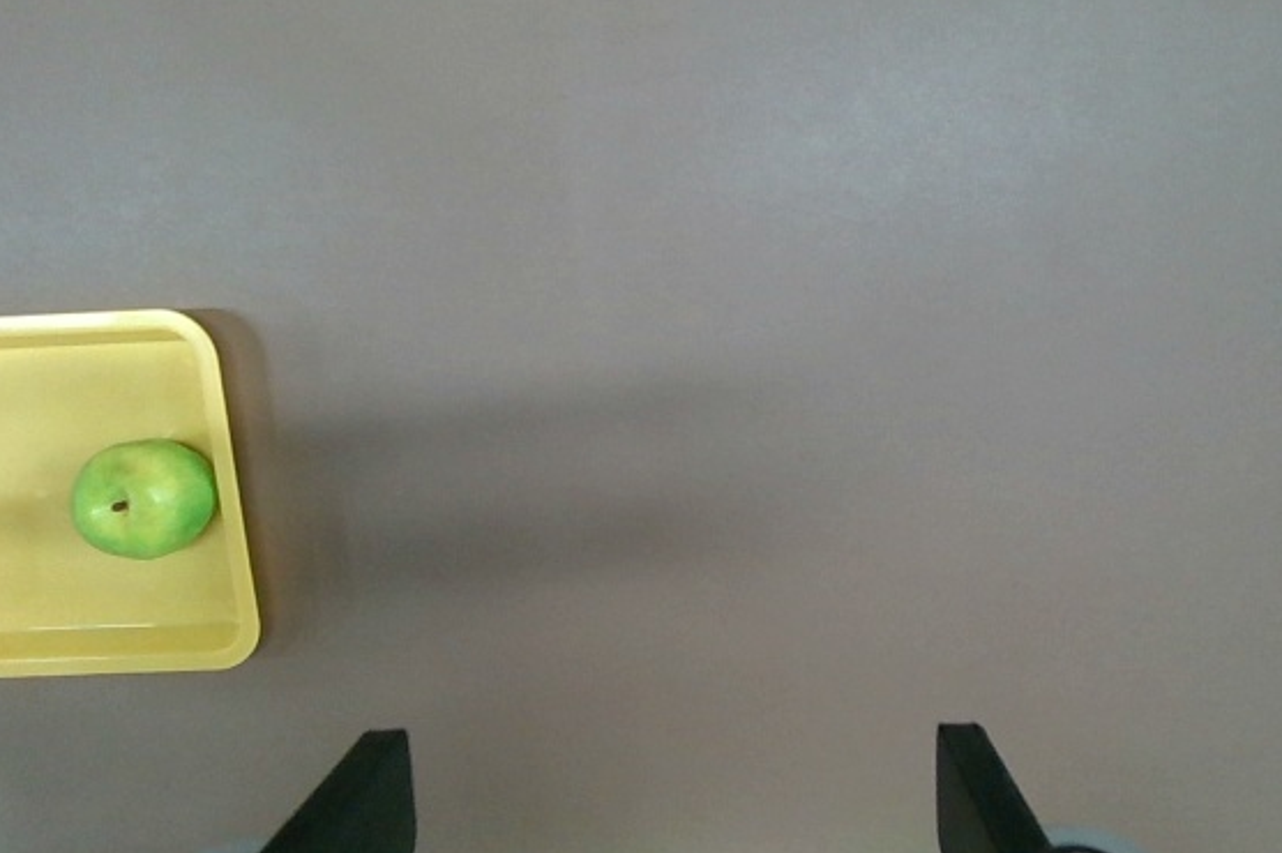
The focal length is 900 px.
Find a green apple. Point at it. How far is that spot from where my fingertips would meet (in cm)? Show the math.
Where the fingertips would meet: at (675, 743), depth ≈ 16.4 cm
Green apple: at (141, 494), depth ≈ 58.3 cm
Forward = object depth − fingertip depth = 58.3 − 16.4 = 41.9 cm
Right of the fingertips ≈ -38.0 cm
Down from the fingertips ≈ -1.0 cm
Straight-line distance = √(forward² + right² + down²) = √(41.9² + (-38.0)² + (-1.0)²) = 56.6 cm
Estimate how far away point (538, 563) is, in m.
0.66
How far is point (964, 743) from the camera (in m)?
0.14
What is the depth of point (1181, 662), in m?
0.65
